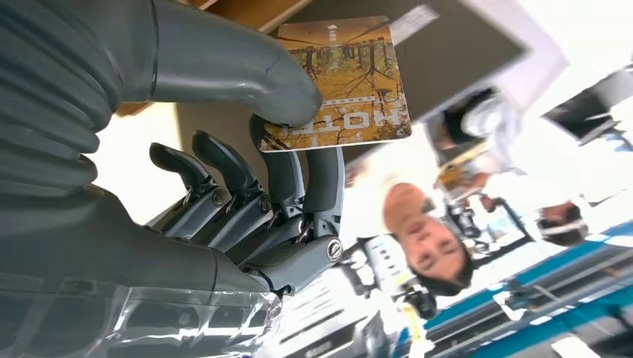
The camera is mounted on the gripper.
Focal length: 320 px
* **point 313,16 depth:** 37 cm
* **point 402,47 distance from lens:** 30 cm
* **direct distance point 402,47–point 313,16:** 13 cm
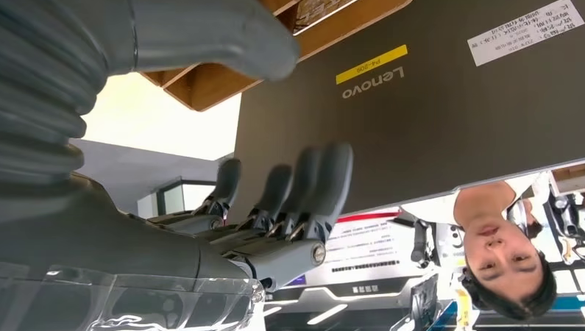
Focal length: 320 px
* **the grey laptop lid seen at 444,101 depth:** 22 cm
* **point 518,40 distance from lens:** 21 cm
* **direct distance point 530,51–the grey laptop lid seen at 444,101:** 6 cm
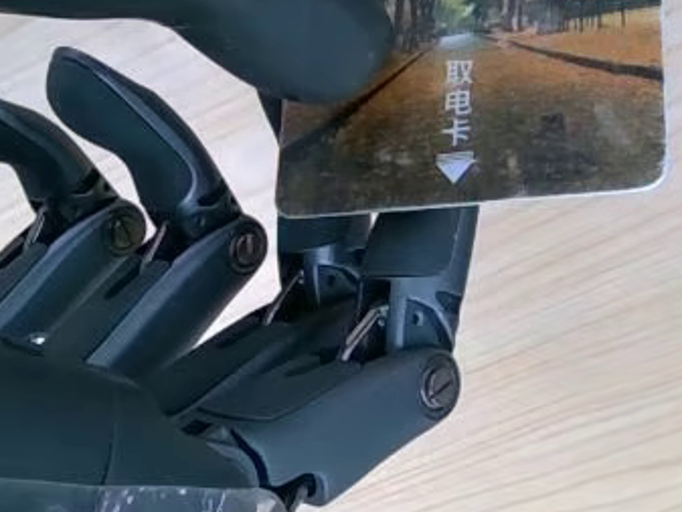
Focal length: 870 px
* **point 668,423 depth:** 27 cm
* **point 680,25 distance from lens:** 22 cm
* **direct distance point 668,423–point 598,403:** 2 cm
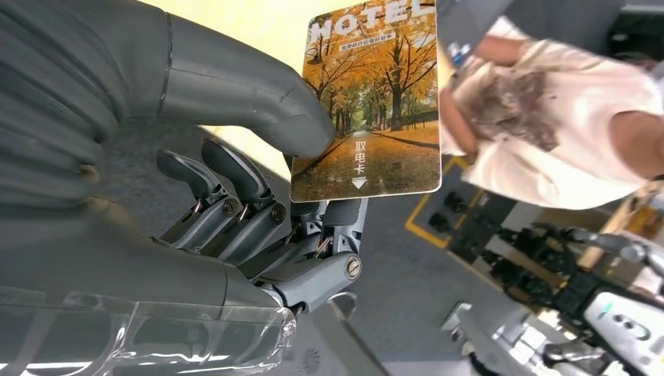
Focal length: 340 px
* **the cream printed T-shirt seen at 564,117 depth:** 86 cm
* **point 574,269 distance from lens:** 161 cm
* **direct distance the cream printed T-shirt seen at 564,117–point 484,218:** 126 cm
